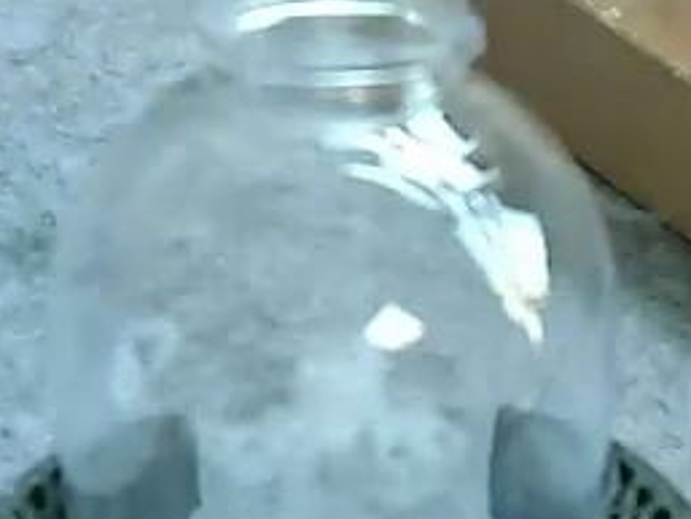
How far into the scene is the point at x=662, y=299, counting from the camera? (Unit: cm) 24.1cm
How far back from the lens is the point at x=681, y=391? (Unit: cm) 22.8cm
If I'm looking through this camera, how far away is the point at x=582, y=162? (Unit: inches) 10.2in
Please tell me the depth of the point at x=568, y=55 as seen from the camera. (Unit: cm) 24.2cm
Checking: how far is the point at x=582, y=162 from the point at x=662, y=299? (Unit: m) 0.037m
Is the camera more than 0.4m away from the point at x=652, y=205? no
